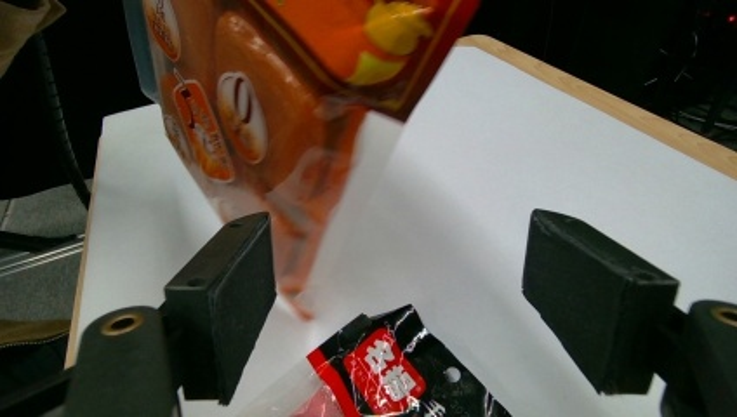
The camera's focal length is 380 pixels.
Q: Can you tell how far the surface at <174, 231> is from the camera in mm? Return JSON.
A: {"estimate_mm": 314}
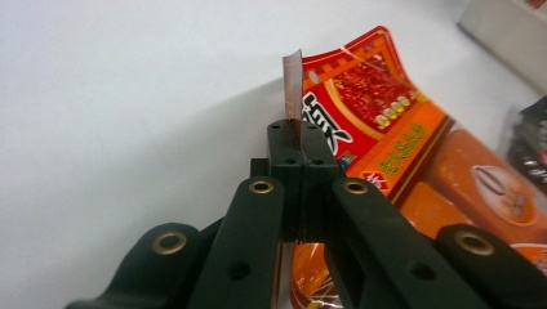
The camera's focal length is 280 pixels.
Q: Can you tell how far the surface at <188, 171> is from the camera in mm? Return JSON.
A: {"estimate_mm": 123}
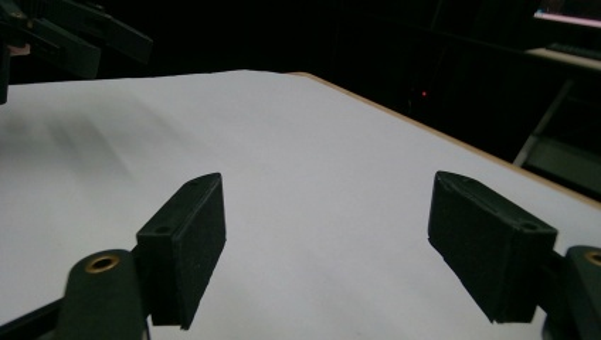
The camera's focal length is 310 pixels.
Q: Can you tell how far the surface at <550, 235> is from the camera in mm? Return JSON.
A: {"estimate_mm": 65}
